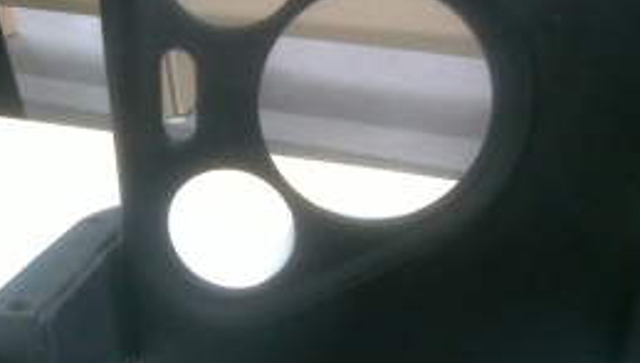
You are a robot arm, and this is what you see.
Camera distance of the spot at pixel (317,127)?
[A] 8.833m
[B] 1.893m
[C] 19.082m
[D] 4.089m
[B]

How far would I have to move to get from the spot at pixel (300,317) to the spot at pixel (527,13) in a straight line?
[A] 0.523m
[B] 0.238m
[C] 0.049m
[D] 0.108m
[C]

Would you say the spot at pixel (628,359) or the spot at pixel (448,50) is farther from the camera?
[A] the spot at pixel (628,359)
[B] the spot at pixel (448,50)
[B]

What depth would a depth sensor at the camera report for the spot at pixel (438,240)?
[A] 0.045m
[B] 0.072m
[B]

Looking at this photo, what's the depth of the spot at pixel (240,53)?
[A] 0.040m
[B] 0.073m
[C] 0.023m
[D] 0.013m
[B]

